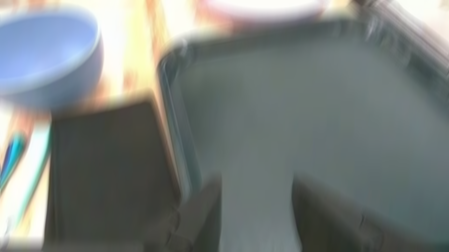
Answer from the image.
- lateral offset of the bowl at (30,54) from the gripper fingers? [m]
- 0.273 meters to the left.
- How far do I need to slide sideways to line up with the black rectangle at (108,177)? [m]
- 0.134 meters to the left.
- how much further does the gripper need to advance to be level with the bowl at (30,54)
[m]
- 0.288 meters.
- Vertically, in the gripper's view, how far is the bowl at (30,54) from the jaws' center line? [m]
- 0.032 meters up.
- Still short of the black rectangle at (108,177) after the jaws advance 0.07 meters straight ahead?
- Yes.
